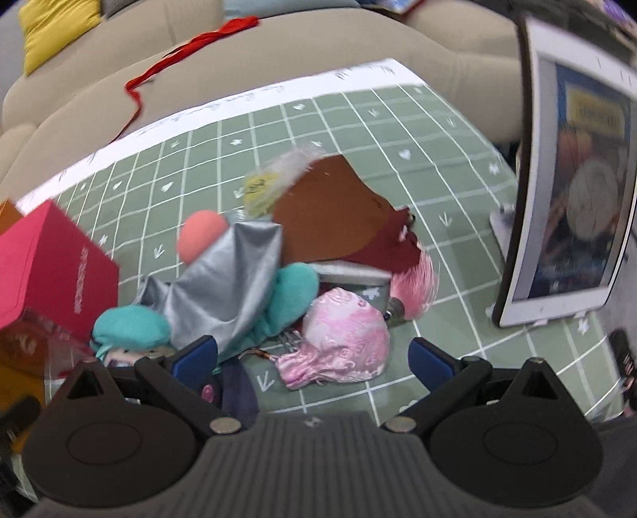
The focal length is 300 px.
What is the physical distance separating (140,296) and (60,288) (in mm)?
72

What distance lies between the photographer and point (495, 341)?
19.5cm

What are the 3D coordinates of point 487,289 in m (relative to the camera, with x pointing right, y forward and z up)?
(0.143, 0.217, -0.017)

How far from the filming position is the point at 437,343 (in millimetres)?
202

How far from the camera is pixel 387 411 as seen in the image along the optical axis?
18.3cm

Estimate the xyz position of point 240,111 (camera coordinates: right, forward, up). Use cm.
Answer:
(-10.8, 38.8, 23.2)

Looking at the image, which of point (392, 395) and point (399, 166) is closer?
point (392, 395)

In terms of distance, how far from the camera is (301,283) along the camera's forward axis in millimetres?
189

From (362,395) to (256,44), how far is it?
2.327ft

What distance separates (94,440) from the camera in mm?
45

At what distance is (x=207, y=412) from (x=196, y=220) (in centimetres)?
19.0

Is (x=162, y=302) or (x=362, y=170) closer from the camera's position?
(x=162, y=302)

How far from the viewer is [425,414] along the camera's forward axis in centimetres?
6.6

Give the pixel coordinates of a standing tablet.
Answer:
(569, 191)

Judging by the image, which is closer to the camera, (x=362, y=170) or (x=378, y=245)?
(x=378, y=245)

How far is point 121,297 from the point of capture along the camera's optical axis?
0.252 meters

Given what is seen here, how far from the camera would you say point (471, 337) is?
20.0 cm

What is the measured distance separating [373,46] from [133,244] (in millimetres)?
587
